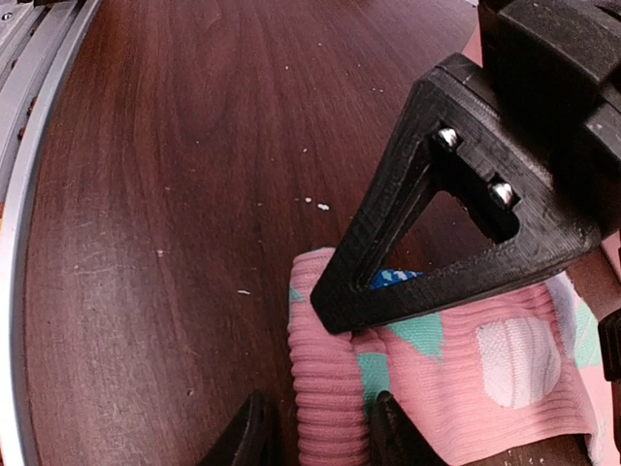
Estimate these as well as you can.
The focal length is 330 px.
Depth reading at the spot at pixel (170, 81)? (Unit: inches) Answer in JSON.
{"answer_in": 6.0}
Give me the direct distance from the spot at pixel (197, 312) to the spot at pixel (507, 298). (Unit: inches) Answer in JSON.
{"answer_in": 5.2}
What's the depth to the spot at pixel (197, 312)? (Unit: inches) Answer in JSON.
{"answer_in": 4.1}
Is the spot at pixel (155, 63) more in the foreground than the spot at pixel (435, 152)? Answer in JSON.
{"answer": false}
